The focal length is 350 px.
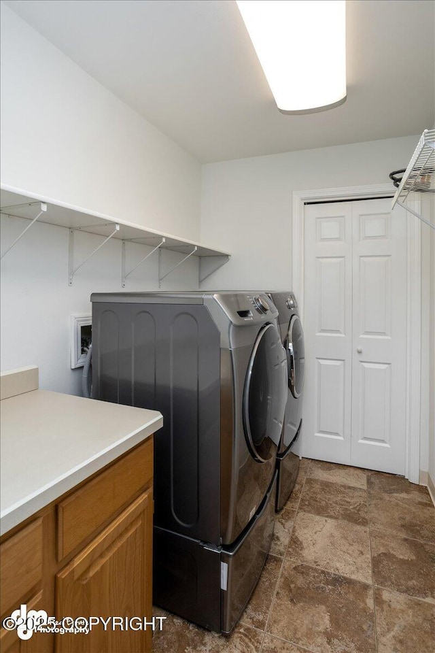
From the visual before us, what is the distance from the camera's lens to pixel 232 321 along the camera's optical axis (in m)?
1.23

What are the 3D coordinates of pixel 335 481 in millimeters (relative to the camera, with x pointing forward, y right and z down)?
(2490, 836, 1101)

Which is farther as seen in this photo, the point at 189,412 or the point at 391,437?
the point at 391,437

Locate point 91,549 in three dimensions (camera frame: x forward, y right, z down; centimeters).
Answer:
(90, -32, 57)

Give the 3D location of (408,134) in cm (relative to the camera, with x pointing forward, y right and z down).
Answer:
(240, 131, -131)

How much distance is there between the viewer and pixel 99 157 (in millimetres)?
1853

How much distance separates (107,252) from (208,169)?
4.73ft

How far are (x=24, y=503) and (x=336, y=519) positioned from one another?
76.0 inches

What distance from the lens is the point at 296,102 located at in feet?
5.62

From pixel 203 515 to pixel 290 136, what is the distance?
2371 mm

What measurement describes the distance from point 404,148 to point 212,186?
1441mm

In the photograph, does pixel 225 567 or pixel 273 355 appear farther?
pixel 273 355

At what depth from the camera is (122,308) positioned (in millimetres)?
1518

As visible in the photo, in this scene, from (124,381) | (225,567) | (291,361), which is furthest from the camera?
(291,361)

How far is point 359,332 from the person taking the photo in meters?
2.66

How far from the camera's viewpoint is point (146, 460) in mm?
1110

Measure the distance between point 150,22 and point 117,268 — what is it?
1145 mm

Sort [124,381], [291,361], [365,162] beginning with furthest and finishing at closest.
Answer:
[365,162] > [291,361] > [124,381]

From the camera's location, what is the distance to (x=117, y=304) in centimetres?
153

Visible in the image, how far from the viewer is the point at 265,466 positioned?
1558 mm

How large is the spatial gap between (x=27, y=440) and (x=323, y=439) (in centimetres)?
235

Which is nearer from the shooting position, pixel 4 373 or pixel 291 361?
pixel 4 373

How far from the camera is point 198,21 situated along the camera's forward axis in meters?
1.42
